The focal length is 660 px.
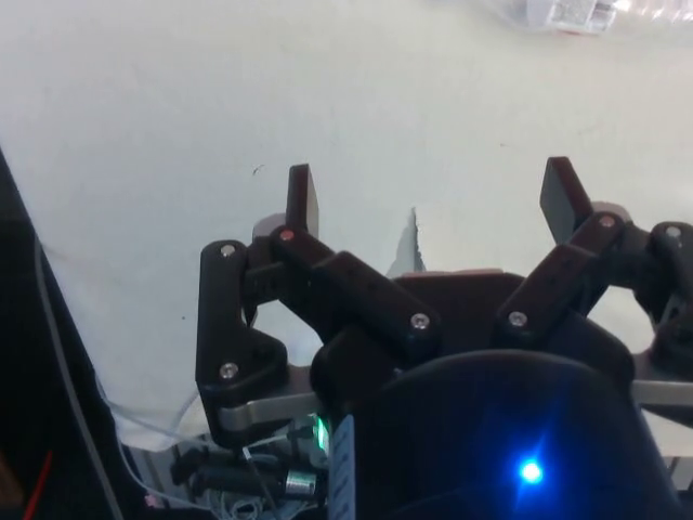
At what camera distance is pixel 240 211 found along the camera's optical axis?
64.1cm

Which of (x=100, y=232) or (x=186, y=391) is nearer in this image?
(x=100, y=232)

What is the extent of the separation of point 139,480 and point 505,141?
2.251ft

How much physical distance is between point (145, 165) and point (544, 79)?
0.36 m

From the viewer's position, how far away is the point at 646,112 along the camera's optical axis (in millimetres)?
579

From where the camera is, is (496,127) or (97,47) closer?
(97,47)

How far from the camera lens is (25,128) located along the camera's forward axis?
1.921 feet

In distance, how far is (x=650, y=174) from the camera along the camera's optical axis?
2.029 feet

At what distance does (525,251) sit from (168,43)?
390 millimetres

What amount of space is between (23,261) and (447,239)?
1.07 m

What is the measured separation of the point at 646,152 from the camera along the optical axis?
60.3 cm

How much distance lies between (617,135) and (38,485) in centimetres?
97.1

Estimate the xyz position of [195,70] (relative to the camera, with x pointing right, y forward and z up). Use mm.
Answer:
(-128, 553, 167)

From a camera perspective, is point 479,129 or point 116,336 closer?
point 479,129

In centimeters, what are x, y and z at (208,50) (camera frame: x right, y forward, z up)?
(-11.5, 54.2, 18.1)

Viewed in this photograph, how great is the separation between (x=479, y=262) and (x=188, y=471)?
49.3cm

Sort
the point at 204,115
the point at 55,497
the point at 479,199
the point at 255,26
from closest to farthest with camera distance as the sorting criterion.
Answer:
1. the point at 255,26
2. the point at 204,115
3. the point at 479,199
4. the point at 55,497

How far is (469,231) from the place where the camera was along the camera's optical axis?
0.66 meters

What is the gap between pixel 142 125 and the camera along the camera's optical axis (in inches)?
22.97

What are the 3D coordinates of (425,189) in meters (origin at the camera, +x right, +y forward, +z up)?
(0.073, 0.625, 0.078)

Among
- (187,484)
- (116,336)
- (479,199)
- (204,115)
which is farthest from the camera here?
(187,484)

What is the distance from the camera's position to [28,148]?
599mm

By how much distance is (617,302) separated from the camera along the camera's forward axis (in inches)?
28.24
